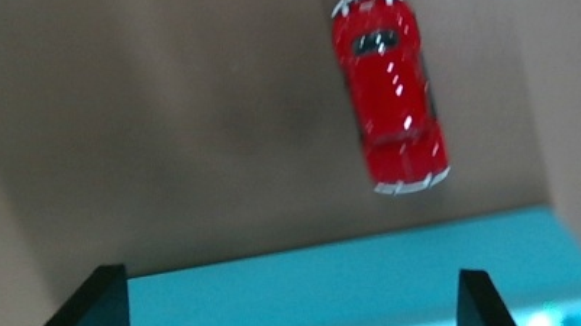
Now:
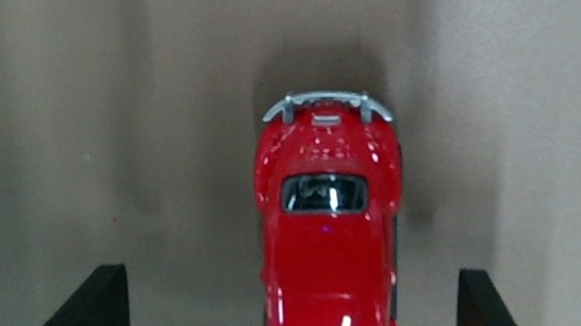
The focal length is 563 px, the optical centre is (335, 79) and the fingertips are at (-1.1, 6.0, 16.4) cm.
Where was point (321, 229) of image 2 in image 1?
[376, 60]
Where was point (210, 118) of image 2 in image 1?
[300, 26]
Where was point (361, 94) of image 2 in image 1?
out of view
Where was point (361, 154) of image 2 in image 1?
[390, 17]
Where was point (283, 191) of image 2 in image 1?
[352, 48]
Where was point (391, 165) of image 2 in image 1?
[408, 19]
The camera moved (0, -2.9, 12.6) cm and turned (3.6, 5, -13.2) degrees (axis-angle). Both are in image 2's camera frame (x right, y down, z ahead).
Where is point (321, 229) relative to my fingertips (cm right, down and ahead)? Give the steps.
Same point in image 1: (376, 60)
Lens distortion: small
Corrected for the turn = (376, 60) rotated by (-3.6, -5, 13.2) degrees = (326, 99)
Disparity in y = 99 − 229 = -130 px
Pixels from centre = 99 − 79 = 20 px
Depth = (focal length × move down − pixels from centre × move ahead) / disparity = (563 × (-2.9) − 20 × 12.6) / (-130) = (-1632.7 − 252) / (-130) = -1884.7 / (-130) = 14.5 cm
Right of the camera = (x − centre x) × depth / focal length = (321 − 335) × 14.5 / 563 = -0.4 cm
Down from the camera = (y − centre y) × depth / focal length = (229 − 79) × 14.5 / 563 = 3.9 cm
From the fingertips = (right, down, depth) − fingertips = (-0.4, 3.9, 14.5) − (-1.1, 6.0, 16.4) = (0.7, -2.1, -1.9) cm
If I closed now, would that point be between the fingertips? no
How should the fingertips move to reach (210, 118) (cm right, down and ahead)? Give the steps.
Same point in image 1: (300, 26)
Lens distortion: small
Corrected for the turn = (300, 26) rotated by (-3.6, -5, 13.2) degrees = (260, 49)
Disparity in y = 49 − 118 = -69 px
Pixels from centre = 49 − 79 = -30 px
Depth = (focal length × move down − pixels from centre × move ahead) / disparity = (563 × (-2.9) − (-30) × 12.6) / (-69) = (-1632.7 − (-378)) / (-69) = -1254.7 / (-69) = 18.2 cm
Right of the camera = (x − centre x) × depth / focal length = (210 − 335) × 18.2 / 563 = -4.0 cm
Down from the camera = (y − centre y) × depth / focal length = (118 − 79) × 18.2 / 563 = 1.3 cm
From the fingertips = (right, down, depth) − fingertips = (-4.0, 1.3, 18.2) − (-1.1, 6.0, 16.4) = (-2.9, -4.7, 1.8) cm
If I closed now, would that point be between the fingertips? no
